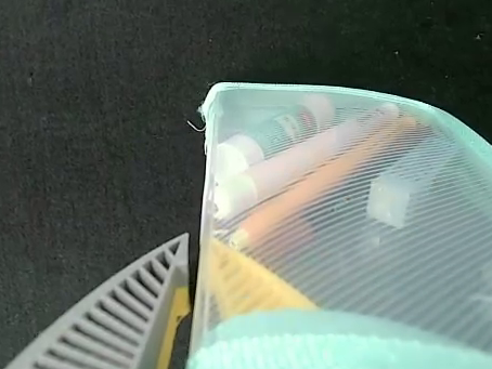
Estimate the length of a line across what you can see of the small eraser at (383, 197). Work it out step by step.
Real span ≈ 1.6 cm
Edges: (369, 194), (407, 204)
Apparent span = sqrt((407 - 369)^2 + (204 - 194)^2) = 39 px
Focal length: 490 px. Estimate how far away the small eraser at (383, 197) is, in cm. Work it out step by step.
Distance = focal length * real span / apparent span = 490 * 1.6 / 39 = 20.1 cm
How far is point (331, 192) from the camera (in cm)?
20.6
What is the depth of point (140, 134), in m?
0.24
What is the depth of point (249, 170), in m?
0.20
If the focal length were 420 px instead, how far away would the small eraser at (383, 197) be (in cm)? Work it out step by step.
Distance = focal length * real span / apparent span = 420 * 1.6 / 39 = 17.2 cm
